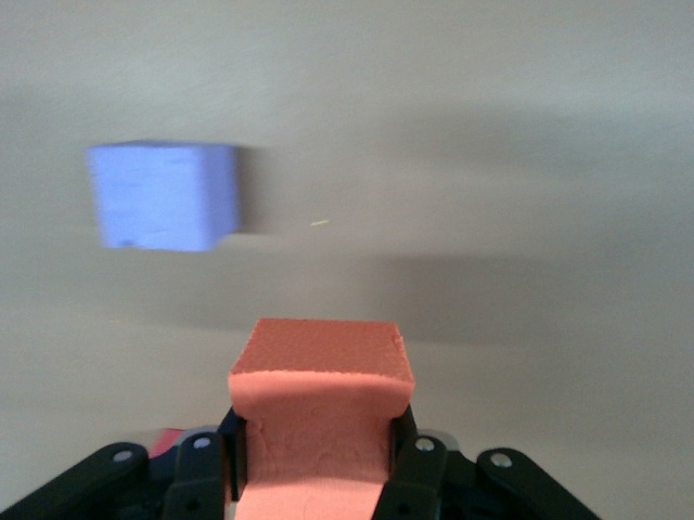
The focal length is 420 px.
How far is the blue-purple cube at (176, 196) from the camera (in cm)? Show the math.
Real span ≈ 8.4 cm
Endpoints: (94, 196), (236, 196)
Span in pixels = 236 - 94 = 142 px
Distance = focal length * real span / span in pixels = 420 * 8.4 / 142 = 24.8 cm
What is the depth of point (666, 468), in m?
0.345
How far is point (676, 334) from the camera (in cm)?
30.5
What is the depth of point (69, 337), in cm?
33.0
